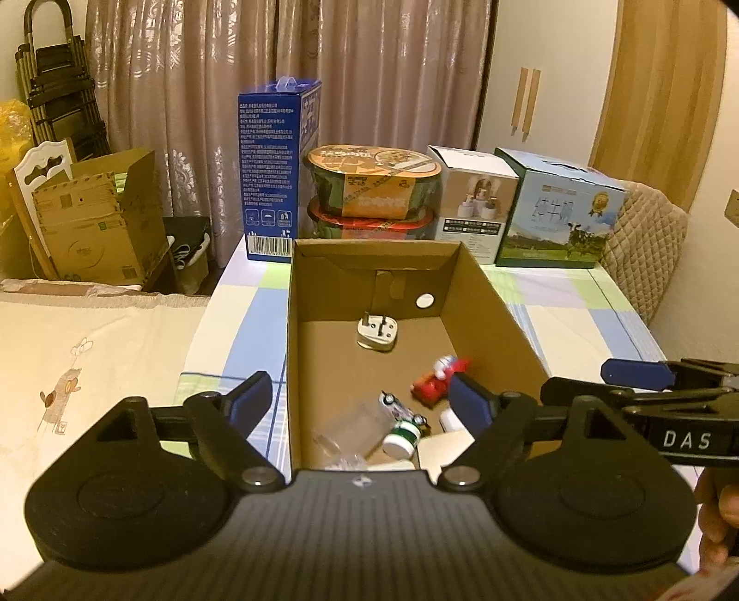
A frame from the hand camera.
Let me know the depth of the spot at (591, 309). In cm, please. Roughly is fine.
55 centimeters
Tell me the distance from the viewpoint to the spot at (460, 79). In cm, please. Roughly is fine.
125 centimeters
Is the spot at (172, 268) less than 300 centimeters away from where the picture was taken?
yes
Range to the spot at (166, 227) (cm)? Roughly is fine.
143 centimeters
